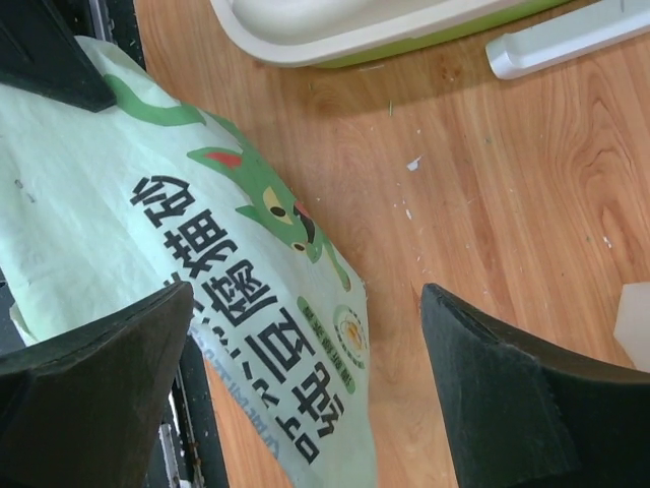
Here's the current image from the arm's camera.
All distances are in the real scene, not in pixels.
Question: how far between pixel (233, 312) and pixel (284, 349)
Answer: approx 30mm

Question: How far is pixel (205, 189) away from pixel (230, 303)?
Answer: They're about 60mm apart.

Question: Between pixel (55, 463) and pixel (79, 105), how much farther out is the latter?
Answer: Approximately 122mm.

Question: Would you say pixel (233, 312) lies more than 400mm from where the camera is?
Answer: No.

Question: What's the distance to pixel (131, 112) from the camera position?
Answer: Maybe 205mm.

